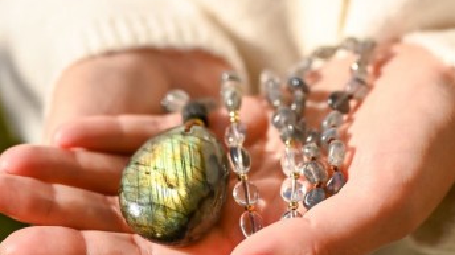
Query: How far away does the labradorite pendant at (175, 185) sit from the point where this was shot?
Result: 413 mm.
Query: Judging by the image, how wide do you think the labradorite pendant at (175, 185) is?
Result: 38 mm.
